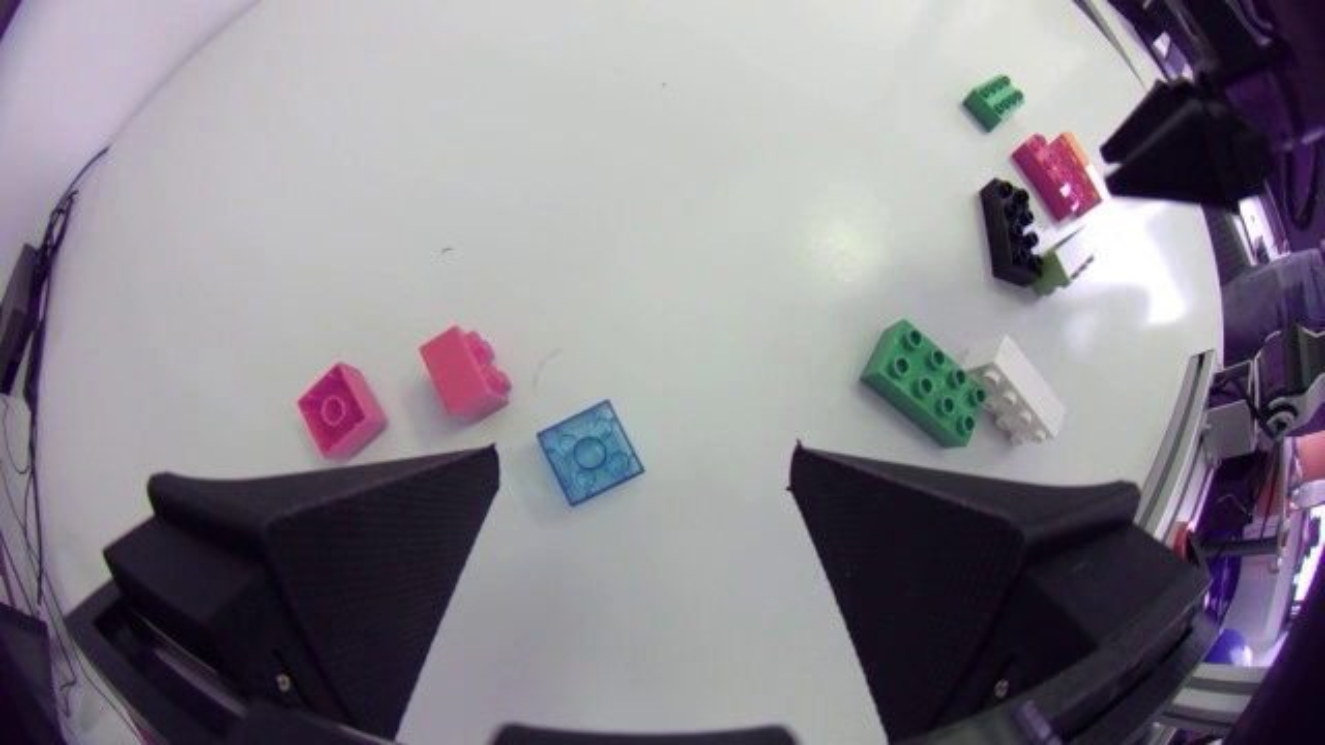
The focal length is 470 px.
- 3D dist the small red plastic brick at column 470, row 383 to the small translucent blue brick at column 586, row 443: 2.0 inches
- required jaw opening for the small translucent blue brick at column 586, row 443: 1.2 inches
